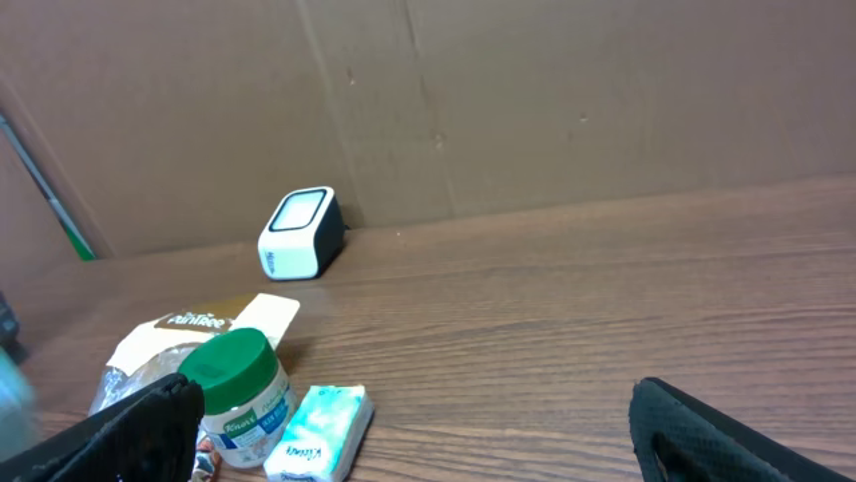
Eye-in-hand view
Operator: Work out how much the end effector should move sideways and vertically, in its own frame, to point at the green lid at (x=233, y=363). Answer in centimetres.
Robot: The alignment correction needed for the green lid at (x=233, y=363) in the tool frame is 13.5 centimetres to the left and 13.5 centimetres down.
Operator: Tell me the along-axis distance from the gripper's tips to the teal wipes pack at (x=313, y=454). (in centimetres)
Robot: Roughly 12.9 centimetres ahead of the tips.
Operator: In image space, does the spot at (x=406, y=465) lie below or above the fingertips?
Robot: In the frame, the spot at (x=406, y=465) is below the fingertips.
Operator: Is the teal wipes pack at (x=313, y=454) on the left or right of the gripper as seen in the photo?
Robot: For the teal wipes pack at (x=313, y=454), it's left.
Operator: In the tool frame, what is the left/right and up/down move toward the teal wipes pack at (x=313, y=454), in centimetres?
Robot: You'd move 7.4 centimetres to the left and 17.7 centimetres down.
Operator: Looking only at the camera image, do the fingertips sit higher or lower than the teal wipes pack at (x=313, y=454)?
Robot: In the camera image, the fingertips appear higher than the teal wipes pack at (x=313, y=454).
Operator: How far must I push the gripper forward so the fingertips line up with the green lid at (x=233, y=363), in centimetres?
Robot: Approx. 16.8 centimetres.
